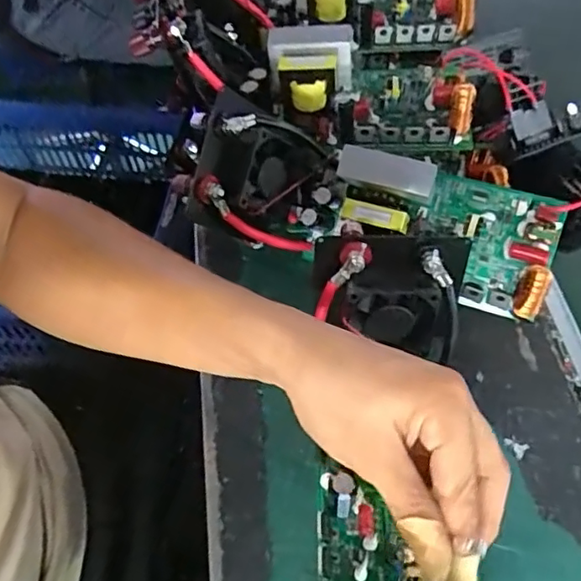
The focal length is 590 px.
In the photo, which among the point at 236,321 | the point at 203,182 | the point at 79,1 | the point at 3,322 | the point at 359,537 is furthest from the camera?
the point at 79,1

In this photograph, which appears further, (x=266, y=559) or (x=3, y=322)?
(x=3, y=322)

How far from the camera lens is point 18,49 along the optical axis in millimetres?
1138

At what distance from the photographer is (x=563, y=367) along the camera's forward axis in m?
0.44

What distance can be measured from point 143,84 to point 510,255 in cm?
87.9

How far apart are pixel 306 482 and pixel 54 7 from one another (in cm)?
104.7

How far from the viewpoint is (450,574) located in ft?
0.85

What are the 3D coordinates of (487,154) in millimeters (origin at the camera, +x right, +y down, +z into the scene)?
(174, -120, 519)

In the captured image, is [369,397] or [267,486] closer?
[369,397]

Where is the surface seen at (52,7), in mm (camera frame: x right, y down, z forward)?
(-438, -522, 1084)

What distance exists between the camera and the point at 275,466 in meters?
0.40

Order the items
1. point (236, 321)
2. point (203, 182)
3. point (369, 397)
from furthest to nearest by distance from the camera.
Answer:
point (203, 182) → point (236, 321) → point (369, 397)

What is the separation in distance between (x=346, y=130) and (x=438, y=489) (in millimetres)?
322

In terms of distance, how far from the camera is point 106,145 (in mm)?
1218

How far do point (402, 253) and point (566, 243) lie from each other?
0.685 ft

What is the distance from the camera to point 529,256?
438mm

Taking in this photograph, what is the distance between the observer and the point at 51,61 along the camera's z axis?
3.737ft

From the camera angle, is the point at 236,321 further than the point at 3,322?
No

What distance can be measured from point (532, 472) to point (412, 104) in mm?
315

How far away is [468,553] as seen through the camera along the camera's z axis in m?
0.26

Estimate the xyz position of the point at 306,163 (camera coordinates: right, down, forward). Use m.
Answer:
(0.013, -0.104, 0.479)

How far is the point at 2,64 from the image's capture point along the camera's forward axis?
46.00 inches

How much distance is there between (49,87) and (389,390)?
44.95 inches
